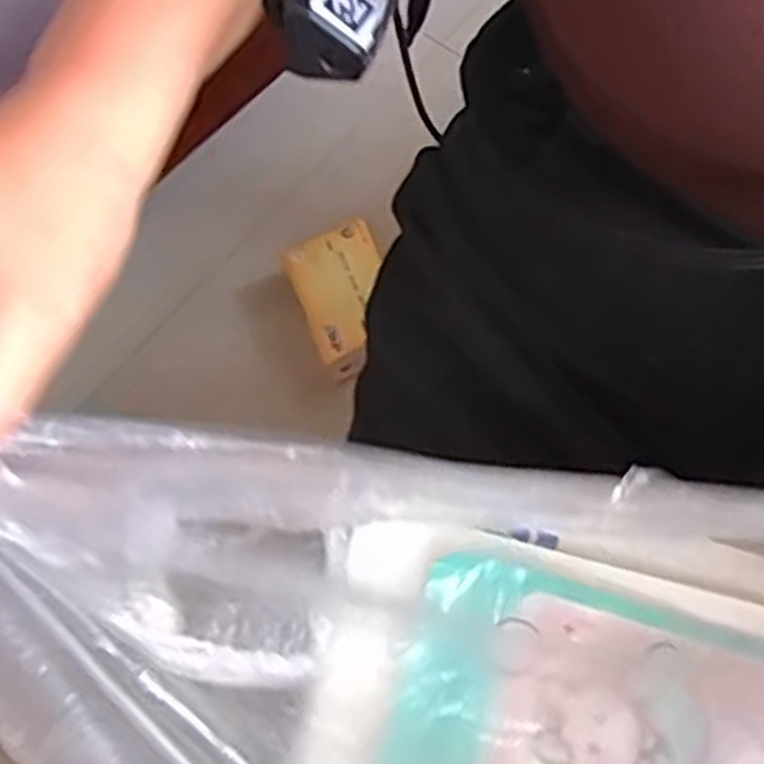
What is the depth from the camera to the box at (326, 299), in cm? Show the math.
Edges: (301, 242), (354, 373)
Physical size across the line of sight ≈ 14.4 cm
Apparent size = √((354 − 301)² + (373 − 242)²) = 141 px
Focal length ≈ 910 px
Distance = focal length × physical size / apparent size = 910 × 14.4 / 141 = 92.9 cm
